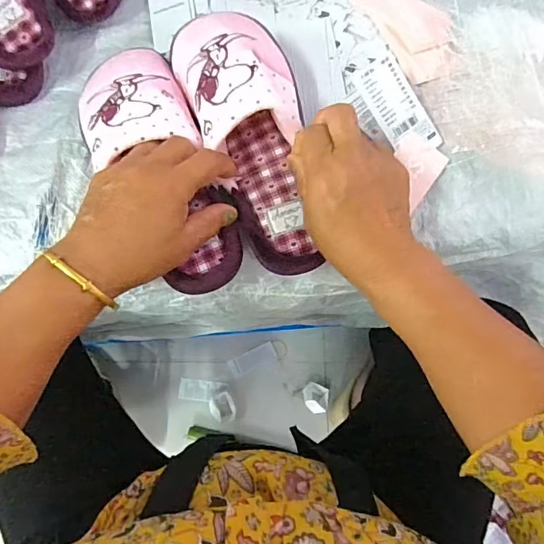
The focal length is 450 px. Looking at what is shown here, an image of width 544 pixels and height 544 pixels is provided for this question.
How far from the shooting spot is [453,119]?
1.348ft

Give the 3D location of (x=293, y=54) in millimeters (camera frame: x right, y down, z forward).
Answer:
(21, -217, 437)

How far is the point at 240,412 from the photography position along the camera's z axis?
2.824 ft

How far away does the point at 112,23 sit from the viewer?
458mm

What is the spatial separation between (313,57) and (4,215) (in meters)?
0.331

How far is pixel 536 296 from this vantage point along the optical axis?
21.64 inches

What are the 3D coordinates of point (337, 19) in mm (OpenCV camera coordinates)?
(66, -259, 450)

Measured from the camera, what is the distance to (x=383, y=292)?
31.6 centimetres

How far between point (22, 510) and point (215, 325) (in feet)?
1.044

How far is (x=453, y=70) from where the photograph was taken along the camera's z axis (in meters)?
0.424

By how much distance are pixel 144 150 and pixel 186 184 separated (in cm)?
5.4

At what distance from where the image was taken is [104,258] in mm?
290

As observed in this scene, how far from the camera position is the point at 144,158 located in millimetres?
325

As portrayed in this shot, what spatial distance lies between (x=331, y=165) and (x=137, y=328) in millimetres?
460

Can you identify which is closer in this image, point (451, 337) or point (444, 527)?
point (451, 337)

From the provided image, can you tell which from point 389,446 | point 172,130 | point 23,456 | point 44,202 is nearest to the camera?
point 23,456

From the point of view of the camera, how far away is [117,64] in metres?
0.393

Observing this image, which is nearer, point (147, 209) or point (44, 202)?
point (147, 209)

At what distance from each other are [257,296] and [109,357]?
1.711 feet

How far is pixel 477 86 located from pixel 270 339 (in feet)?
1.982

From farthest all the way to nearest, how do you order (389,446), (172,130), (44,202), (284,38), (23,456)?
1. (389,446)
2. (284,38)
3. (44,202)
4. (172,130)
5. (23,456)

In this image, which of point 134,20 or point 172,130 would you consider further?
point 134,20

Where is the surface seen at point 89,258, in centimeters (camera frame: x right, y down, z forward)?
(-12.1, -0.9, 28.8)
